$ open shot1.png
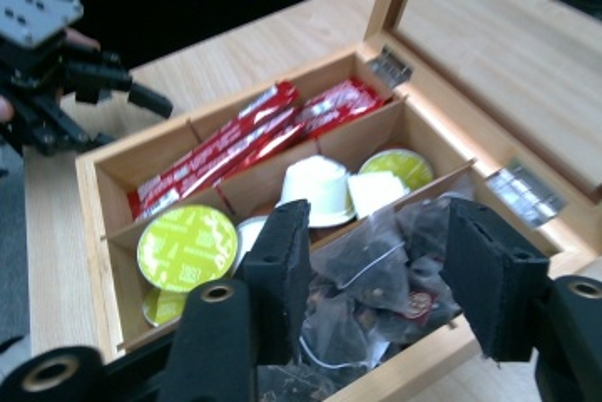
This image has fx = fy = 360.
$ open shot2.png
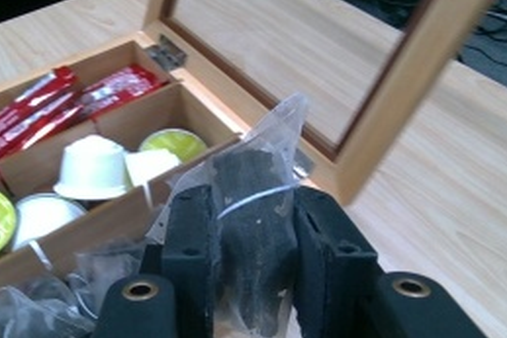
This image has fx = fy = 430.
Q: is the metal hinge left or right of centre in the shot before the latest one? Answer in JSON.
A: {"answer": "right"}
